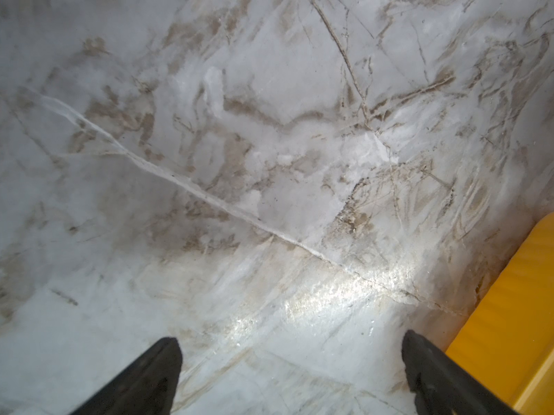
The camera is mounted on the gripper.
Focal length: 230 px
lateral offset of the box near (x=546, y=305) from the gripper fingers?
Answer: Right: 0.183 metres
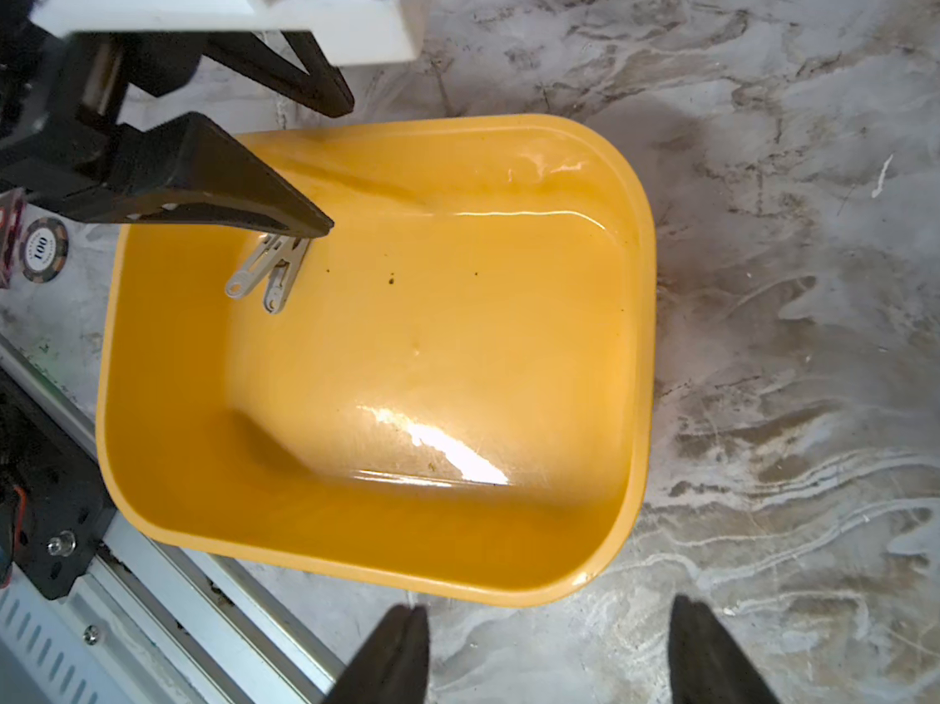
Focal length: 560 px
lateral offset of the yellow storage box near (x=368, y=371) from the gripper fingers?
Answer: Left: 0.095 metres
